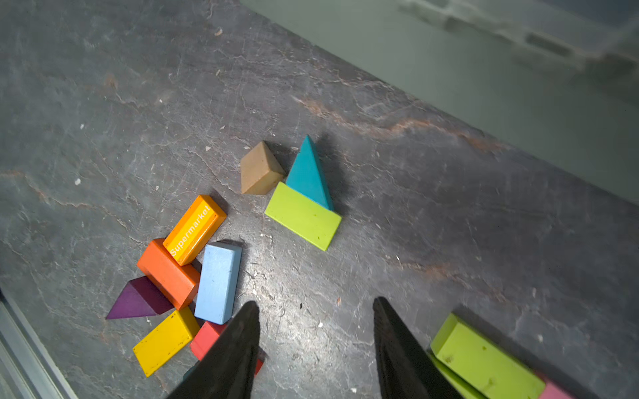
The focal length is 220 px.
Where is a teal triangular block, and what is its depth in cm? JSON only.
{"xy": [307, 180], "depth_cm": 17.0}
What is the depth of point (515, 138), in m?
0.150
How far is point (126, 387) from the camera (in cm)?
22.5
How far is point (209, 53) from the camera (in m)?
0.230
